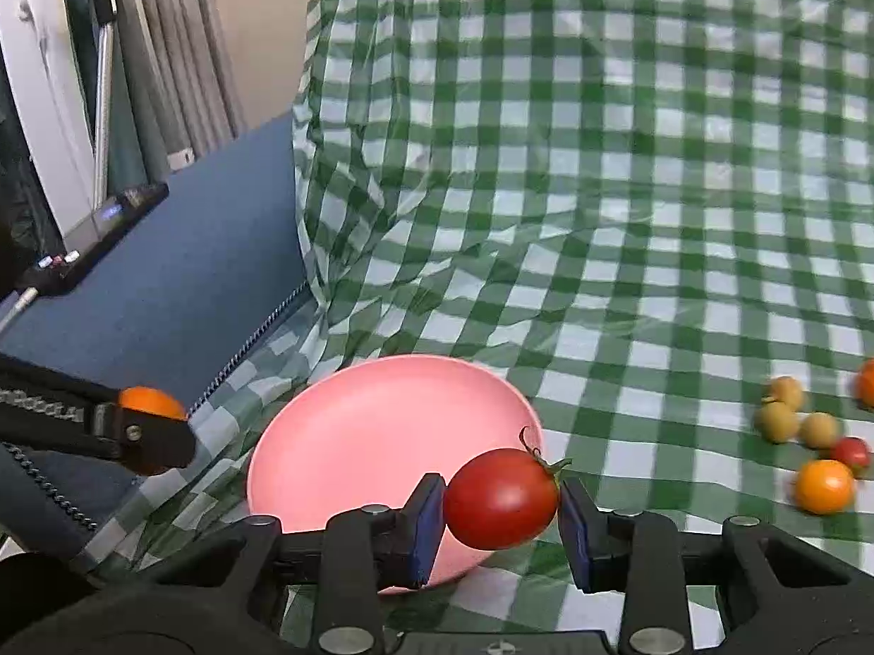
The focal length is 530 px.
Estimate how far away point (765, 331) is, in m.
0.427
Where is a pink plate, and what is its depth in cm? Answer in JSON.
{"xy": [361, 434], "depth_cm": 36.9}
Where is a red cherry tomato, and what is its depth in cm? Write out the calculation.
Location: (502, 498)
Edge pixels: (455, 536), (543, 466)
Size in the image = √((543 - 455)² + (536 - 466)²) = 112 px
True size ≈ 2.8 cm
Depth = focal length · true size / size in the image = 530 · 2.8 / 112 = 13.2 cm
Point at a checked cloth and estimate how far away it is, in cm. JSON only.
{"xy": [647, 157], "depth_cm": 57.1}
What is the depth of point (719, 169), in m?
0.555
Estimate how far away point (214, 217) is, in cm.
39.1
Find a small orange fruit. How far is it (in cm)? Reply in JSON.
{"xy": [824, 488], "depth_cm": 28.0}
